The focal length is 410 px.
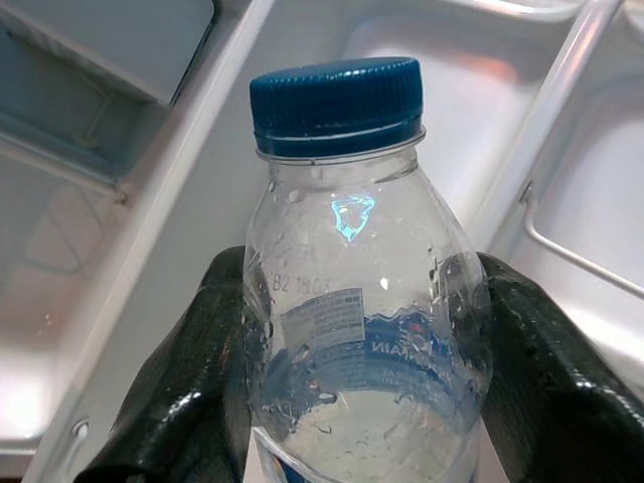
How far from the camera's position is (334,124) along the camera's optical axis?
0.209ft

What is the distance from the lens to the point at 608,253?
0.652 ft

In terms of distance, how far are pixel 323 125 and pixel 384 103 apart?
0.01 meters

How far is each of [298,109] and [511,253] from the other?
0.17 metres

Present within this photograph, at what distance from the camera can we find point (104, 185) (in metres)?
0.43

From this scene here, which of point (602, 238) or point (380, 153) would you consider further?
point (602, 238)

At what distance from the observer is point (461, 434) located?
78mm

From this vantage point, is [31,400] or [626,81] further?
[31,400]

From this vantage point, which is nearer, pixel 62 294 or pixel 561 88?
pixel 561 88

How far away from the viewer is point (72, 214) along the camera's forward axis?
44.1cm

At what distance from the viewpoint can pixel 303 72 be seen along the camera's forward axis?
66 millimetres

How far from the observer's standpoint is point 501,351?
72 mm

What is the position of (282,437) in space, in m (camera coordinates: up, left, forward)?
(-0.040, 0.008, 0.080)

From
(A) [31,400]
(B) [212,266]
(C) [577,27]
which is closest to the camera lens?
(B) [212,266]

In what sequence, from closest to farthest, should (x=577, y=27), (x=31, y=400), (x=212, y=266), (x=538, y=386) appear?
(x=538, y=386)
(x=212, y=266)
(x=577, y=27)
(x=31, y=400)

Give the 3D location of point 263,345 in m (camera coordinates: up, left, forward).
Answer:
(-0.020, 0.011, 0.073)

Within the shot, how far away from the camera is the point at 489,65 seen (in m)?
0.23

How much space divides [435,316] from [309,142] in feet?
0.12

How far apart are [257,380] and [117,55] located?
0.38 metres

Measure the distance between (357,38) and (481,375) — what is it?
249mm

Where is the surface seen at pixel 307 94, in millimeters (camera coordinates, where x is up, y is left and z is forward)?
(22, 2, 63)

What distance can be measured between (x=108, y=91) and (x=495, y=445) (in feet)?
1.62

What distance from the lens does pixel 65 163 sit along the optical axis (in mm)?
431
